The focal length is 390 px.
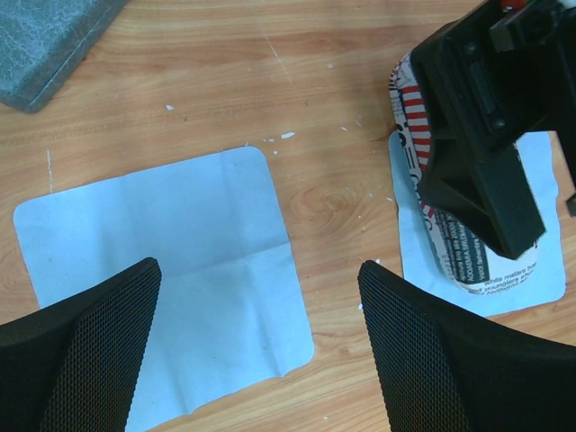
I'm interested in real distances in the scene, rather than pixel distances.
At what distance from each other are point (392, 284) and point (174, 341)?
13.7 cm

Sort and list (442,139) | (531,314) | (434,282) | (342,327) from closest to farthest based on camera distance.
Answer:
(442,139)
(342,327)
(434,282)
(531,314)

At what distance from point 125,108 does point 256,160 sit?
0.08 metres

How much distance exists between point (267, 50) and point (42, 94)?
0.413 ft

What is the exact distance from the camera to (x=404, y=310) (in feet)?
0.35

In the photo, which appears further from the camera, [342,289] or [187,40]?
[342,289]

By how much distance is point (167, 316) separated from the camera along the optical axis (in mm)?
206

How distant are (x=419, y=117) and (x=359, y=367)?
0.16 m

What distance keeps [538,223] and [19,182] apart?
0.794 feet

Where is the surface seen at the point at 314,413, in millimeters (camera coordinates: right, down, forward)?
(16, 119, 233)

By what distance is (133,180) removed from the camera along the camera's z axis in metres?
0.20

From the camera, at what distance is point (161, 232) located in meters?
0.21

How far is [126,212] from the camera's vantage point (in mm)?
201

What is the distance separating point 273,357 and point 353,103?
0.540ft

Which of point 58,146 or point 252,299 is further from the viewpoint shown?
point 252,299

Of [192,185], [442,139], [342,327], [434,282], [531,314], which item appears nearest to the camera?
[442,139]

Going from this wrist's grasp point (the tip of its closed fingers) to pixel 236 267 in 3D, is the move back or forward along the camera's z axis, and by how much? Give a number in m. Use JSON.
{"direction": "forward", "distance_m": 0.072}

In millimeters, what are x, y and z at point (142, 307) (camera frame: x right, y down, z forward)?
(-50, 31, 129)

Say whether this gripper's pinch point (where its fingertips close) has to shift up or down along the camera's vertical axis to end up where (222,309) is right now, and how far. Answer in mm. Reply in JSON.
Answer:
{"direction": "down", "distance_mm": 33}

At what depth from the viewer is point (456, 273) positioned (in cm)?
24.6

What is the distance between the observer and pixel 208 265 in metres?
0.21

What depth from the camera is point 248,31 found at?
22.9 centimetres

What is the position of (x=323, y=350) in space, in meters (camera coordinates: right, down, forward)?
(0.021, 0.082, 0.237)

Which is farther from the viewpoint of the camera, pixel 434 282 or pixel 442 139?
pixel 434 282

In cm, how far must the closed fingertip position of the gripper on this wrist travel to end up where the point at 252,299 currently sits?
8.0

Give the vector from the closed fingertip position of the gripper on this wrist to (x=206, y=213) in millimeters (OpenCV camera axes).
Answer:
(-34, -21, 67)

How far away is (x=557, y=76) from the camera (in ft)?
0.44
